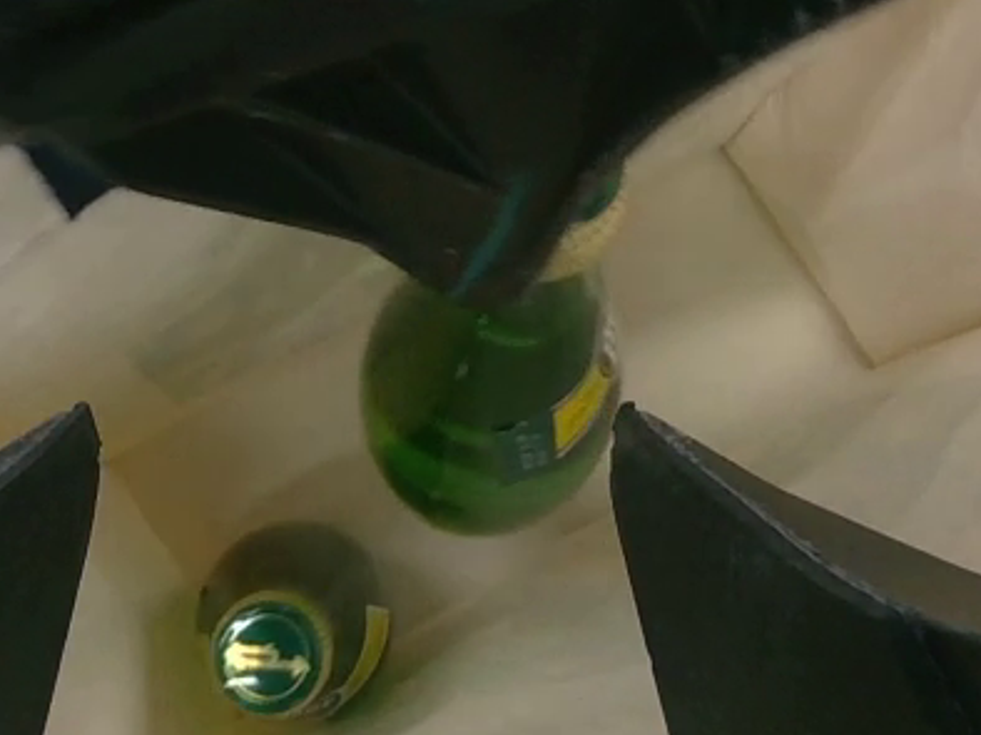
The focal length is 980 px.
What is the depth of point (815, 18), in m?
0.070
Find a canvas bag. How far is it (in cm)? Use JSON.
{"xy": [885, 275], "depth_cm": 36.4}
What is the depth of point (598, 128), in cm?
10.0
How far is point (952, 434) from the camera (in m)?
0.284
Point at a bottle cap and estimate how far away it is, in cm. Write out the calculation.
Position in the image: (272, 639)
Edges: (272, 594), (272, 716)
Apparent size = 716 - 594 = 122 px
True size ≈ 2.6 cm
Depth = focal length · true size / apparent size = 980 · 2.6 / 122 = 20.9 cm
